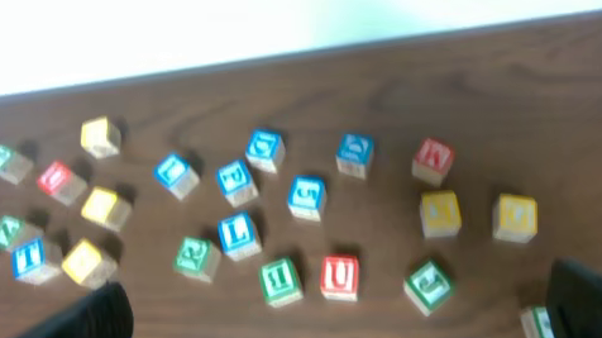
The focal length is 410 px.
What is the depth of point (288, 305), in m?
0.376
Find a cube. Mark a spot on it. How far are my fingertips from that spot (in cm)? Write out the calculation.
Where the fingertips would meet: at (323, 308), depth ≈ 9.5 cm
Cube: at (282, 291), depth ≈ 35.3 cm
Ahead = object depth - fingertip depth = 35.3 - 9.5 = 25.8 cm
Right of the fingertips ≈ -3.6 cm
Down from the fingertips ≈ 8.1 cm
Straight-line distance = √(ahead² + right² + down²) = √(25.8² + (-3.6)² + 8.1²) = 27.3 cm
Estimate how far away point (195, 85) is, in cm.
51.8
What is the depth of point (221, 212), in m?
0.429
